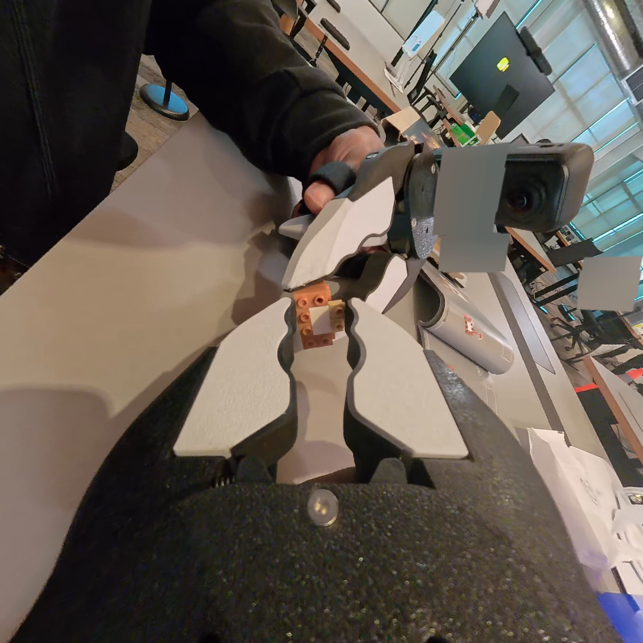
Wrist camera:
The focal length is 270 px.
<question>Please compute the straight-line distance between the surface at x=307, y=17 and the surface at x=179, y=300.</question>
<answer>71.8 inches</answer>
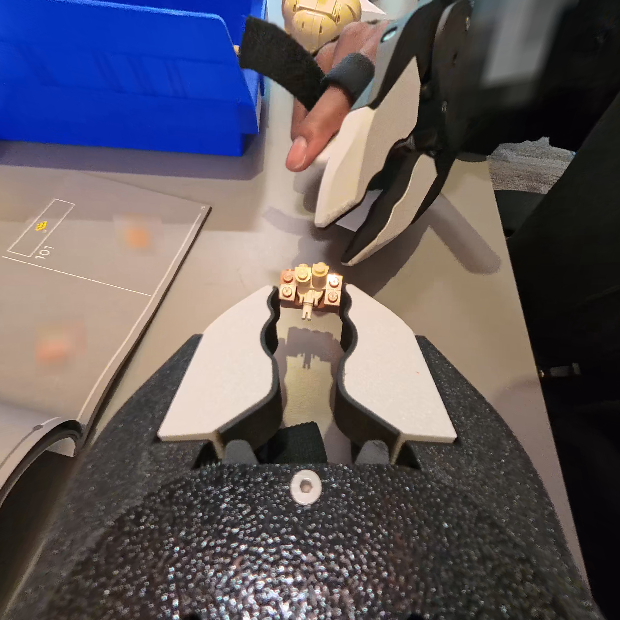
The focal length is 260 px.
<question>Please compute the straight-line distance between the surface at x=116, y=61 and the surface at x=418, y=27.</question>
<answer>7.7 inches</answer>
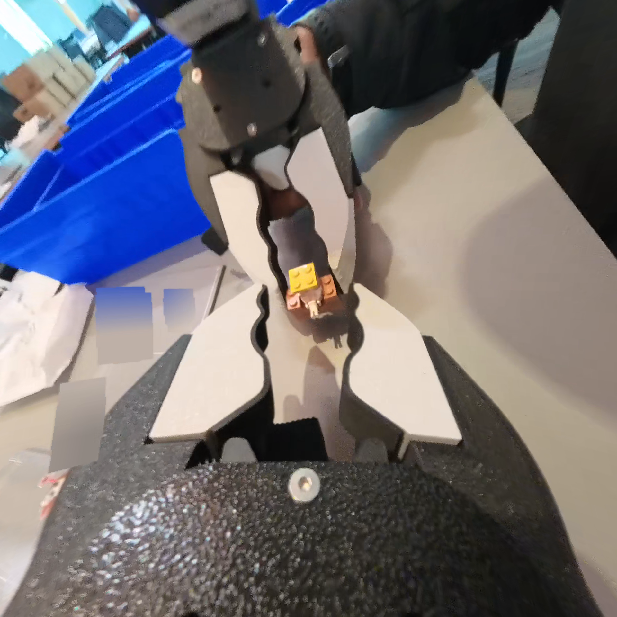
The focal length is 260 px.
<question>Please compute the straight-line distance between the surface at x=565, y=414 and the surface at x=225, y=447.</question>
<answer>6.1 inches</answer>
